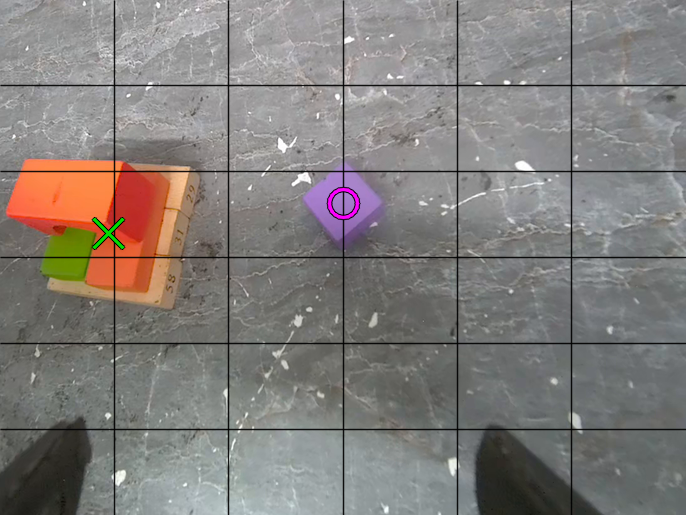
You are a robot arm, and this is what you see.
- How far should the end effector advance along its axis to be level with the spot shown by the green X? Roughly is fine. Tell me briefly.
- About 0.11m.
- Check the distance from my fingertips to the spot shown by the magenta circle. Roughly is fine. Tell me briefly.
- I'd put it at 0.13m.
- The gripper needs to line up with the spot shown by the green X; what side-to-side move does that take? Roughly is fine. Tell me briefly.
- I'd say 0.08m to the left.
